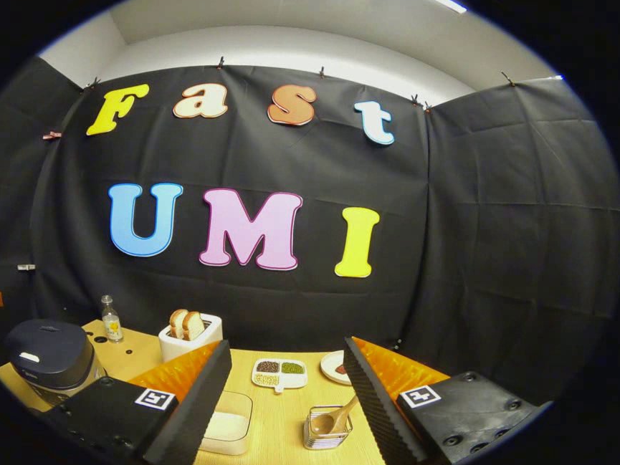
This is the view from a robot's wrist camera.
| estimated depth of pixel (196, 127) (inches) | 29 |
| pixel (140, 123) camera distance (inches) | 26 |
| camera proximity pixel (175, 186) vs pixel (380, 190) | pixel (175, 186) |
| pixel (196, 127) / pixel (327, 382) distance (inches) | 44 |
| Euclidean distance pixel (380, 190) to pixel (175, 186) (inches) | 32 |
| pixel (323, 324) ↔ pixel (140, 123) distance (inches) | 48 |
